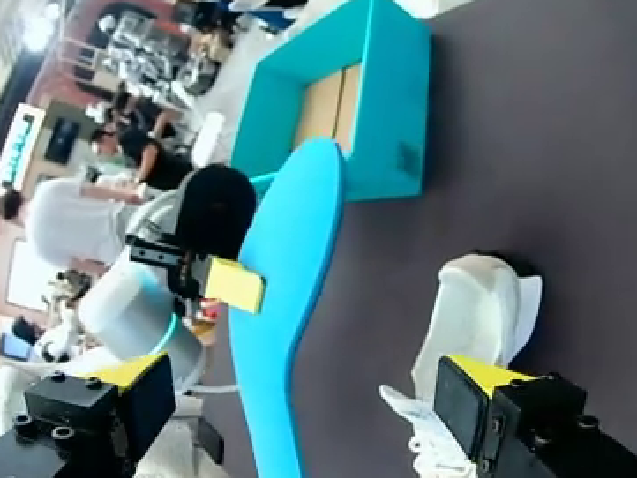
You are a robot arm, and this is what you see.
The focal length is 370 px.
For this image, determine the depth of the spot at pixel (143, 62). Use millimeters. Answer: Close to 3931 mm.
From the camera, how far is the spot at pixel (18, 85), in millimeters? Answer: Roughly 4465 mm.
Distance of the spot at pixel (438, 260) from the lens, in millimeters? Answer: Roughly 464 mm from the viewpoint.
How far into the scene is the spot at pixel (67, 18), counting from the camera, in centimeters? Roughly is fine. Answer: Looks like 429 cm.
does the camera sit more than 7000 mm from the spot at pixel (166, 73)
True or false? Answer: false
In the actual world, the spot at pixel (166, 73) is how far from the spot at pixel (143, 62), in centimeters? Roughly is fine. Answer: They're about 34 cm apart.
